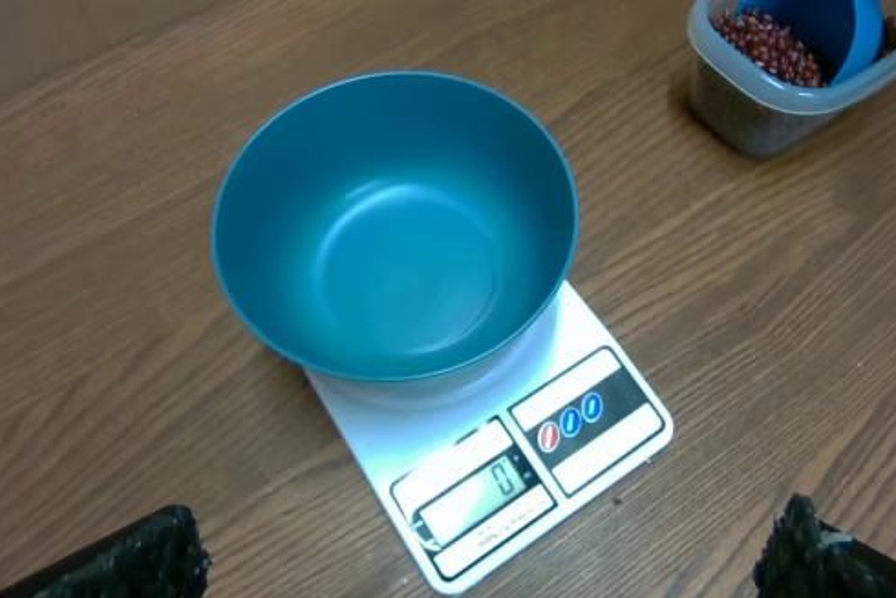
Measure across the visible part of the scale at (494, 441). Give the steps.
Actual span: about 15.1 cm
Opposite edges: (375, 488), (615, 341)
Span in the image = sqrt((615 - 375)^2 + (488 - 341)^2) = 281 px
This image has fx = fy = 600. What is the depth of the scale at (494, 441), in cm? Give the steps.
Depth = focal length * actual span / span in the image = 600 * 15.1 / 281 = 32.2 cm
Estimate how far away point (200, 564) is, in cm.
9.6
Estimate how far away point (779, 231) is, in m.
0.388
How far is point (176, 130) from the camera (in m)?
0.424
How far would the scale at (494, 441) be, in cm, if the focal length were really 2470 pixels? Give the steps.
Depth = focal length * actual span / span in the image = 2470 * 15.1 / 281 = 132.7 cm
